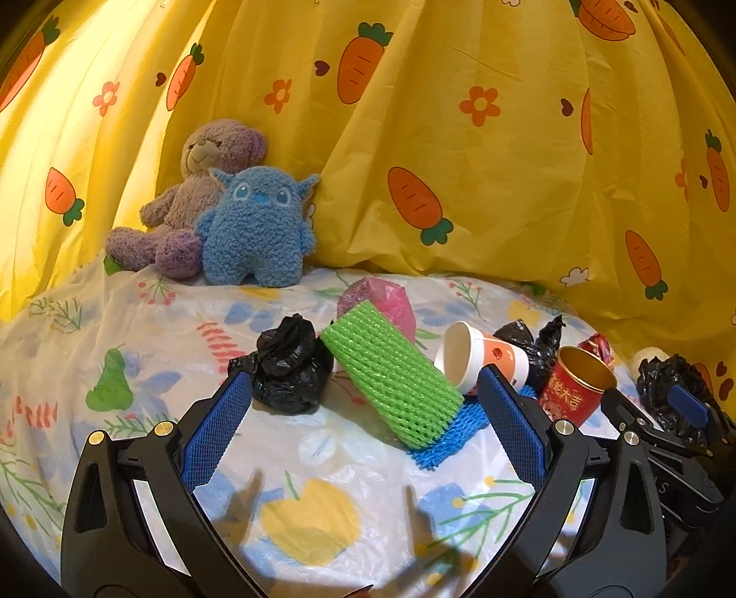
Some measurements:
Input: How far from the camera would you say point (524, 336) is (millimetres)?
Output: 294 mm
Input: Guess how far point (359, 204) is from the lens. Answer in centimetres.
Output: 42.3 cm
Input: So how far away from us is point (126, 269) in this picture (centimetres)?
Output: 35.5 cm
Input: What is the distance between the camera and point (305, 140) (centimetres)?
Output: 44.1 cm
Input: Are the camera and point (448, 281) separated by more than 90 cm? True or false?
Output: False
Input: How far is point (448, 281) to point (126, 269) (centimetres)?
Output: 57.9 cm
